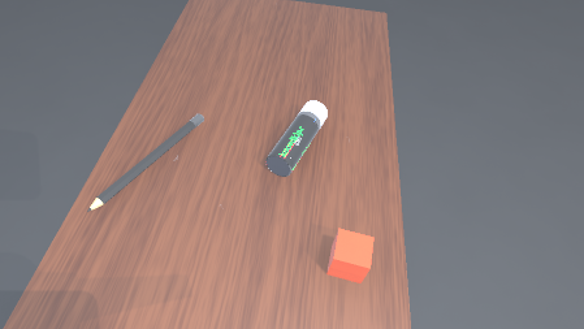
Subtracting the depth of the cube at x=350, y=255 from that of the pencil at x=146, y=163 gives 0.047 m.
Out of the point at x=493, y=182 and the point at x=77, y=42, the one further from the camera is the point at x=77, y=42.
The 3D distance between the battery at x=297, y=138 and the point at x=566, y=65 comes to 0.326 m.
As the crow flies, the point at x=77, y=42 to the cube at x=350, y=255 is 0.335 m.
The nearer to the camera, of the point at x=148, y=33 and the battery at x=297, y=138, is the battery at x=297, y=138.
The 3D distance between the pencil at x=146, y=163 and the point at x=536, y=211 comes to 0.288 m.
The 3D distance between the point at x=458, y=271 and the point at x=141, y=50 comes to 0.336 m.
